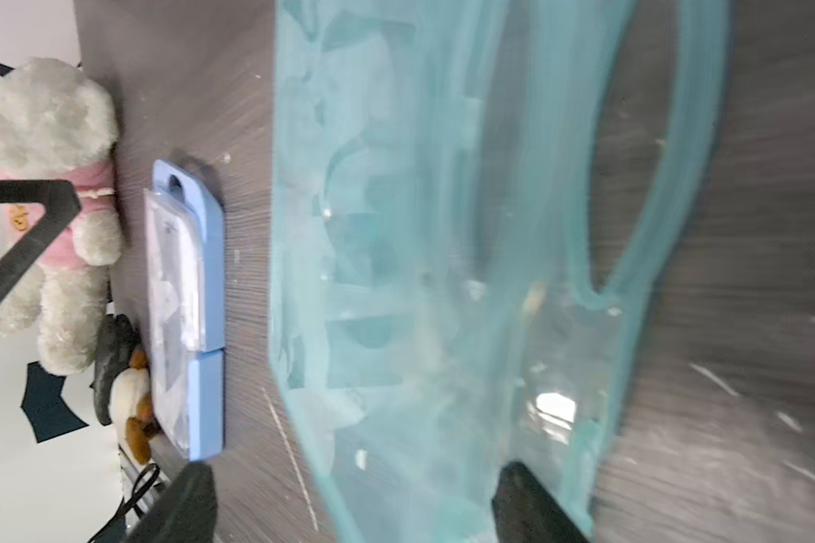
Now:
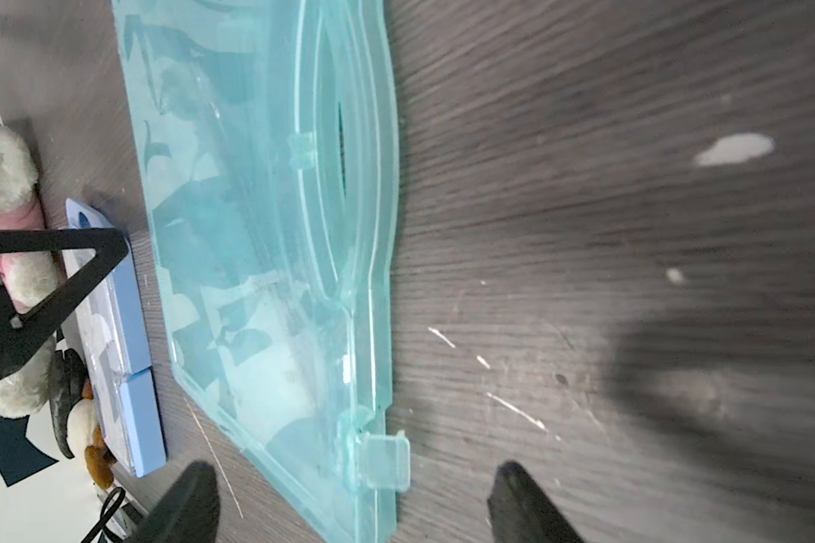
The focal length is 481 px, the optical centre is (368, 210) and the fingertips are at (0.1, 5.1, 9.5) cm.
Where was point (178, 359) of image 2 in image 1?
[275, 345]
